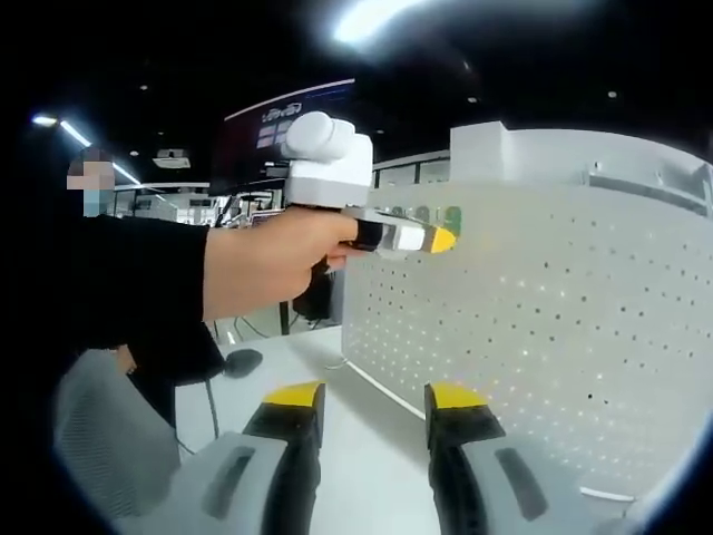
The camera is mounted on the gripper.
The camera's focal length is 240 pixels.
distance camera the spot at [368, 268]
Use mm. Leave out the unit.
432
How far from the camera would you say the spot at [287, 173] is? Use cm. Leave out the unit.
16.7
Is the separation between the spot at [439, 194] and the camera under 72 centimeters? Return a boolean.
true
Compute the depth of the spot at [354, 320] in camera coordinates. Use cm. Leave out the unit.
47.6
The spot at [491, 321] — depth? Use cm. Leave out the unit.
25.6
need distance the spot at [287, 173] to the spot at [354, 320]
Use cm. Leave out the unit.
35.7
